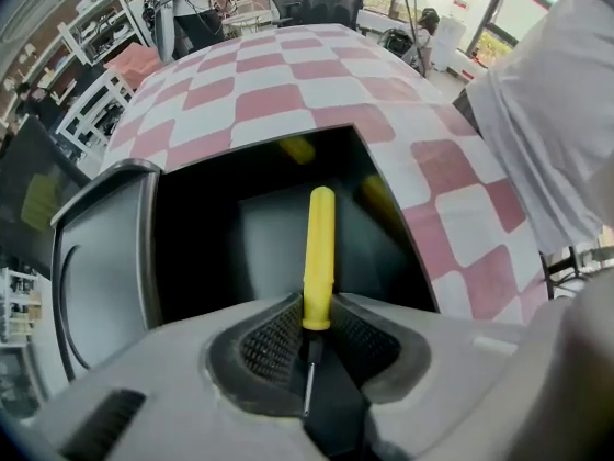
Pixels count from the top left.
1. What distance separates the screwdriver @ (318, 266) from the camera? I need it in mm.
about 104 millimeters
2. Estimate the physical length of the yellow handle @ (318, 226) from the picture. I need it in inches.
about 3.9 inches
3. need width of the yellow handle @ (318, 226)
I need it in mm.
about 18 millimeters
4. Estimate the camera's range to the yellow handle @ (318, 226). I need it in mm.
about 110 millimeters
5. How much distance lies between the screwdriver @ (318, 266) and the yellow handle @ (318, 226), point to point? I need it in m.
about 0.026 meters
